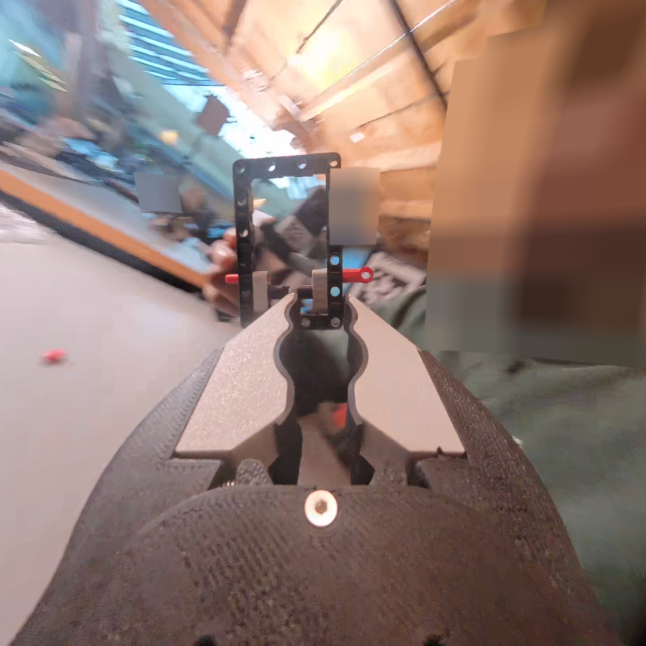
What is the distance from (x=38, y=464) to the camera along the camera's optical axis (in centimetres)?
16.3

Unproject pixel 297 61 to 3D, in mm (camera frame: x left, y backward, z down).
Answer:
(346, -3689, -3566)

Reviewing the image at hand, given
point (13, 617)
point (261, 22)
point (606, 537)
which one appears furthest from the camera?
point (261, 22)

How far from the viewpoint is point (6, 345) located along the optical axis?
8.96 inches

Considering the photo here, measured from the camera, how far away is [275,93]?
4.41 meters

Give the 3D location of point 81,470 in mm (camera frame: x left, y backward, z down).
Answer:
(154, -173, 94)

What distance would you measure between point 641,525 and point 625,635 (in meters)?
0.07

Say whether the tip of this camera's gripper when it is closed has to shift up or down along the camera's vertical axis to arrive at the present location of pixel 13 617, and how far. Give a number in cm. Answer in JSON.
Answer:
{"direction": "down", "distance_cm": 13.3}

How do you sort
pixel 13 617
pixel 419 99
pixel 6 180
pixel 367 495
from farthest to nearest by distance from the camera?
pixel 419 99
pixel 6 180
pixel 13 617
pixel 367 495

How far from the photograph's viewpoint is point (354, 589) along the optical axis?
41 millimetres

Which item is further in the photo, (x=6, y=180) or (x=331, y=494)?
(x=6, y=180)

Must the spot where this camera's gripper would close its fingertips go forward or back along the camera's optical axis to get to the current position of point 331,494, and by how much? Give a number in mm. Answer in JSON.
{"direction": "back", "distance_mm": 101}

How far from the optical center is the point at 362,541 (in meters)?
0.05

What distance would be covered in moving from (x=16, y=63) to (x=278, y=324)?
617.2cm

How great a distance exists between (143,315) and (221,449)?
1.488 ft

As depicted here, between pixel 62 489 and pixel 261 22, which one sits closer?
pixel 62 489

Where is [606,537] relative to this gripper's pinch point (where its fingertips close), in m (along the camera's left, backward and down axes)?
(-0.206, -0.045, 0.171)

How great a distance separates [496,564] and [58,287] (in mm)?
504

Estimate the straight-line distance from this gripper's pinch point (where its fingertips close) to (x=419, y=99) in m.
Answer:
4.17

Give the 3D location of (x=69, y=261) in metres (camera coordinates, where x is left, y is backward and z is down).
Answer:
(0.423, -0.453, -0.102)

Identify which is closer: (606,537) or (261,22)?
(606,537)

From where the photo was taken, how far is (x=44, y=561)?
12.8 cm

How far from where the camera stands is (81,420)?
0.674ft

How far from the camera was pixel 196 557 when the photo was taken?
0.04m

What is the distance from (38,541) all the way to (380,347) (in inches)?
7.53

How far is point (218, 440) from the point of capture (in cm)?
6.5

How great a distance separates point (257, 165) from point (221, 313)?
58.6cm
